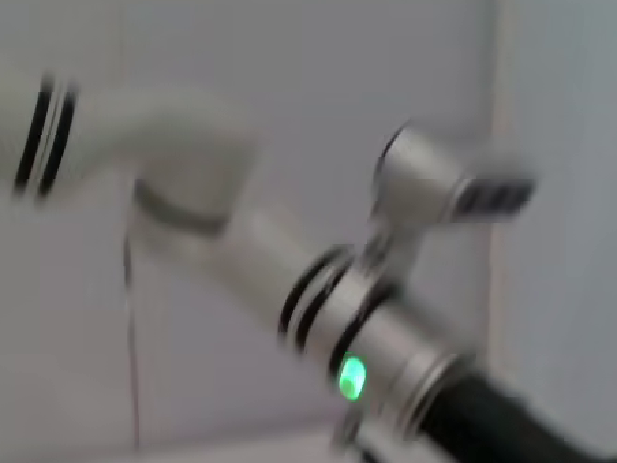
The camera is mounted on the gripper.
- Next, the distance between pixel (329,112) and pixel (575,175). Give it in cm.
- 22.6 cm
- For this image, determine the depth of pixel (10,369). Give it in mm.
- 735 mm
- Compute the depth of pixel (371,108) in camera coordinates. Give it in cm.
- 78.2 cm
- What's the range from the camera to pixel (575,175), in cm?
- 70.0 cm
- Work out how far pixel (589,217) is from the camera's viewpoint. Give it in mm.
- 686 mm
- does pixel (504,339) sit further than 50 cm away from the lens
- yes
